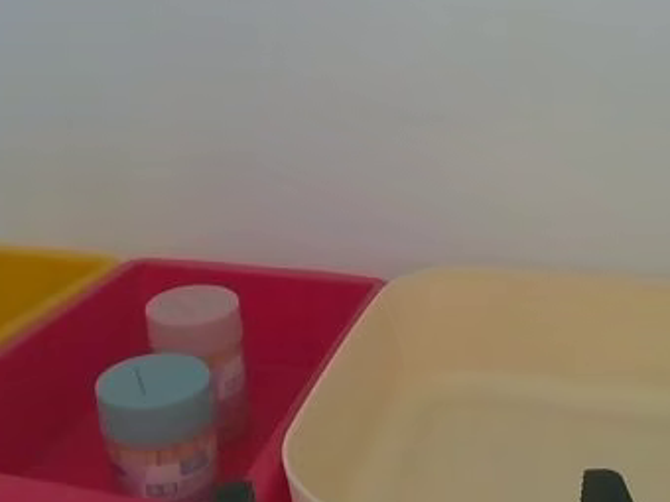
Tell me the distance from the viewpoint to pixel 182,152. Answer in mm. approx. 587 millimetres
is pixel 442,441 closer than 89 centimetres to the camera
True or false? true
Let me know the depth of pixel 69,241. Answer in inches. approx. 25.7 inches
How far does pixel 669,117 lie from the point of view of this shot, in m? approx. 0.450 metres
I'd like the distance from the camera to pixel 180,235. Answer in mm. approx. 612 millimetres
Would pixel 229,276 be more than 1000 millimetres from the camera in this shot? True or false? false
